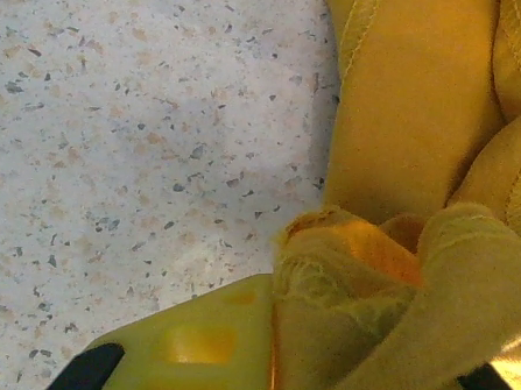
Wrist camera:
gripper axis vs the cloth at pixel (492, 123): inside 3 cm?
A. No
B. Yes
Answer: A
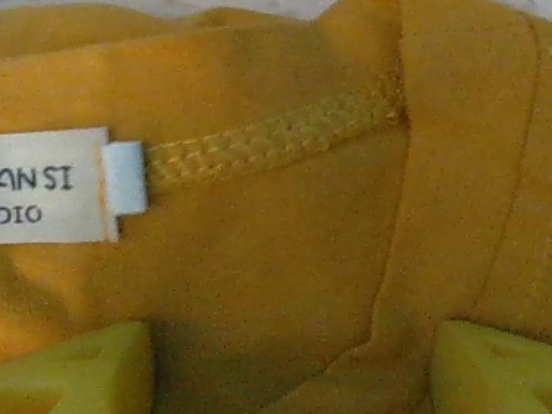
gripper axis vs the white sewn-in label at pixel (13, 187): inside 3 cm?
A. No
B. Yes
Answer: A
